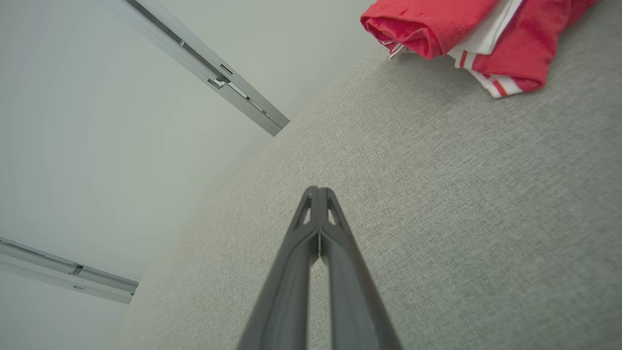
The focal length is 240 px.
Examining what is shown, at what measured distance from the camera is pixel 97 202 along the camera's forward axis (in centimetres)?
78.1

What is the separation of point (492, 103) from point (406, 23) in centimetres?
8.7

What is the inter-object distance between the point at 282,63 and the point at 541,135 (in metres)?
0.626

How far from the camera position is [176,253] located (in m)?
0.470

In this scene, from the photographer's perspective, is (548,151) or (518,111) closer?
(548,151)

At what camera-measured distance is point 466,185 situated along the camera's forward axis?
15.1 cm

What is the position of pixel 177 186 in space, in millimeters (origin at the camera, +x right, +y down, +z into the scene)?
(-454, 42, 806)

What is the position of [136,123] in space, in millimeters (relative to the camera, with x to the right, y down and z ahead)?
(-494, -143, 664)

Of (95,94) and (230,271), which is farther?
(95,94)

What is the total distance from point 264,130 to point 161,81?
0.986 ft

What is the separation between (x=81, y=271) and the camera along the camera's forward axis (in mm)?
924

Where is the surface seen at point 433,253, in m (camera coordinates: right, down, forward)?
(0.074, 0.048, 0.145)

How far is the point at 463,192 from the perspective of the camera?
15.0cm

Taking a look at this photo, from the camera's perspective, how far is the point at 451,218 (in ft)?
0.486

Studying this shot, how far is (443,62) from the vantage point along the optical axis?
0.219 meters

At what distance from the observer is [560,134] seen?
5.08 inches

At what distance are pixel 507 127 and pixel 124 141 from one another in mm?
858

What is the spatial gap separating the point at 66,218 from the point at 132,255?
0.263 m

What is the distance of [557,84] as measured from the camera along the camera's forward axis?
5.60 inches

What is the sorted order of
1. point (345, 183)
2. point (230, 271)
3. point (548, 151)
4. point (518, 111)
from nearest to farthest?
1. point (548, 151)
2. point (518, 111)
3. point (345, 183)
4. point (230, 271)

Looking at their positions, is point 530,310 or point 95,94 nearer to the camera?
point 530,310

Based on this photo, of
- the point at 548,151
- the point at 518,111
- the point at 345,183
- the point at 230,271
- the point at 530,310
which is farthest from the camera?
the point at 230,271

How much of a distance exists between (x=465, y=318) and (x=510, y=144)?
0.105m
